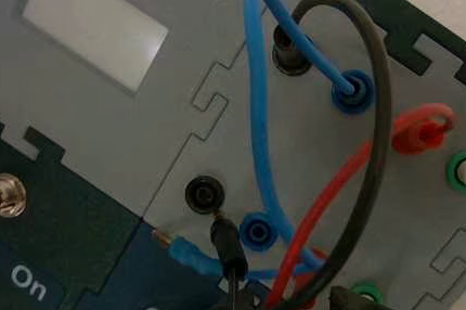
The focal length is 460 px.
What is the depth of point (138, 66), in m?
0.158
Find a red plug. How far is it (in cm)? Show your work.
Location: (421, 126)
Endpoints: (416, 108), (429, 149)
Span in pixels = √((429 - 416)² + (149 - 108)²) = 43 px
Physical span ≈ 1.4 cm
Depth = focal length × physical span / span in pixels = 460 × 1.4 / 43 = 15.0 cm
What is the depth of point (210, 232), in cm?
15.2
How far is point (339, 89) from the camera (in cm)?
14.3
